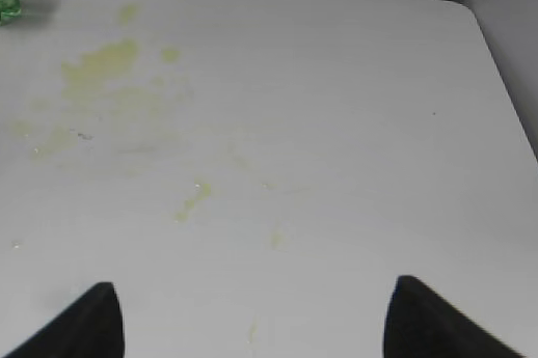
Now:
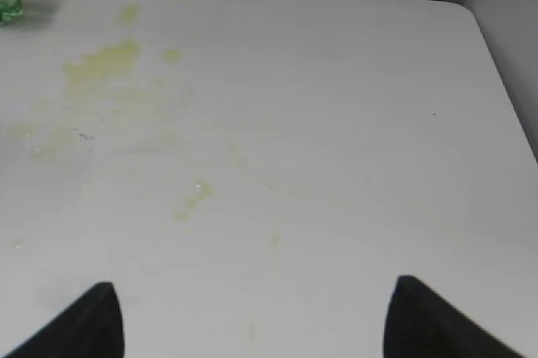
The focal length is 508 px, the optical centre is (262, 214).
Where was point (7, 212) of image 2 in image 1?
[6, 212]
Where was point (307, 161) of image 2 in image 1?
[307, 161]
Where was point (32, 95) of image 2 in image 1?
[31, 95]
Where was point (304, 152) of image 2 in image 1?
[304, 151]
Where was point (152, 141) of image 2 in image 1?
[150, 141]
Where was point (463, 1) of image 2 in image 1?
[463, 0]
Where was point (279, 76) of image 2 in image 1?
[279, 75]
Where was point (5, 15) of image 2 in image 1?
[4, 14]
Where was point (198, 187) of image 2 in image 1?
[197, 187]
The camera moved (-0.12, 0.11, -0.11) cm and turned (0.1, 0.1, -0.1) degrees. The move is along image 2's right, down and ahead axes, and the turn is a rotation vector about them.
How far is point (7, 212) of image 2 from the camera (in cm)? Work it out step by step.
Match in image 1: (6, 212)
Lens distortion: small
Corrected for the turn = (6, 212) rotated by (-0.1, -0.1, 0.1) degrees = (5, 212)
Shift in x = 5 - 7 = -2 px, too small to triangulate
Estimated depth ≈ 37.7 cm
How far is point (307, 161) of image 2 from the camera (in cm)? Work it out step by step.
Match in image 1: (307, 161)
Lens distortion: small
Corrected for the turn = (307, 161) rotated by (-0.1, -0.1, 0.1) degrees = (306, 162)
Shift in x = 306 - 307 = -1 px, too small to triangulate
Estimated depth ≈ 43.8 cm
